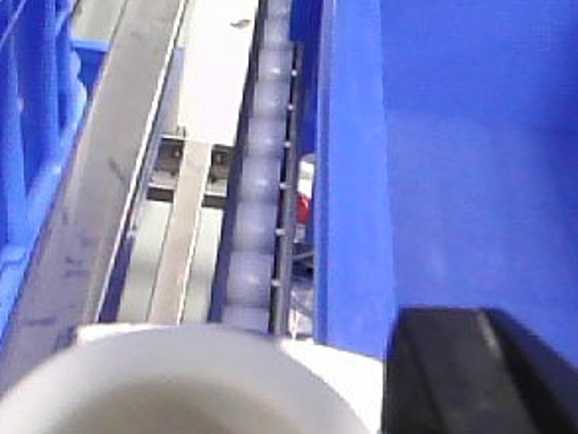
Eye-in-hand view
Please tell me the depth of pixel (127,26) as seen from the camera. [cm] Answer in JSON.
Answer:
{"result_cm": 58.4}
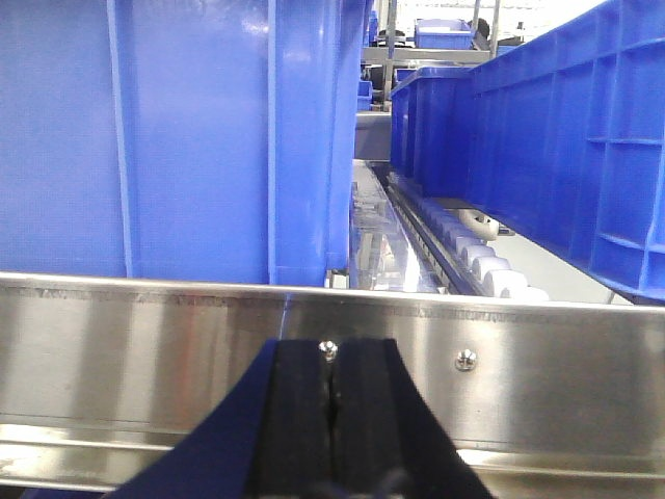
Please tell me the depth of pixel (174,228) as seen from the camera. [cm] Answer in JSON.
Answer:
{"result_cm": 25.0}
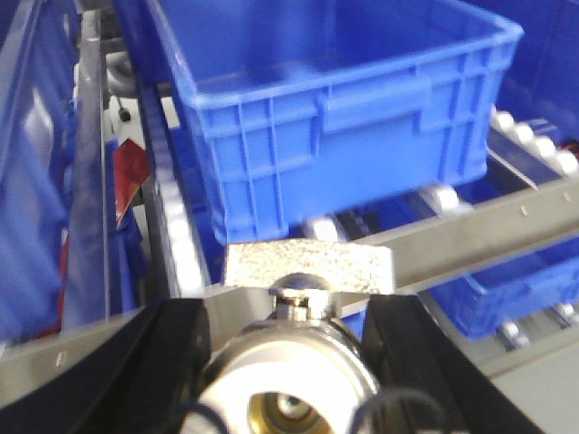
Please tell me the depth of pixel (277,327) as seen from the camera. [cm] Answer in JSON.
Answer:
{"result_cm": 10.7}
